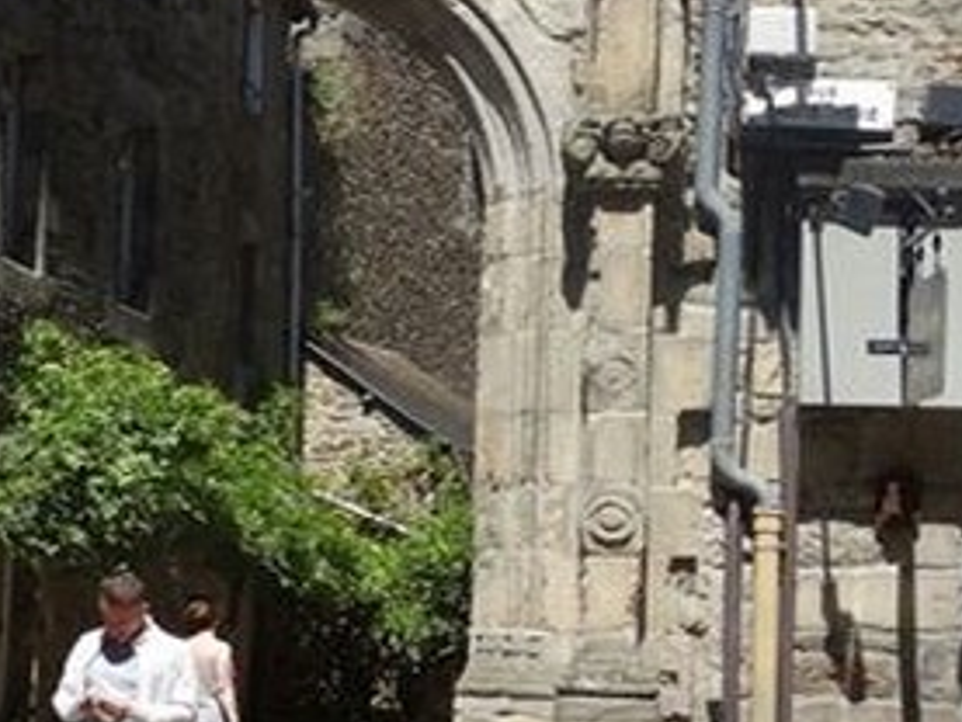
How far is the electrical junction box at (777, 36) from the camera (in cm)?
803.9
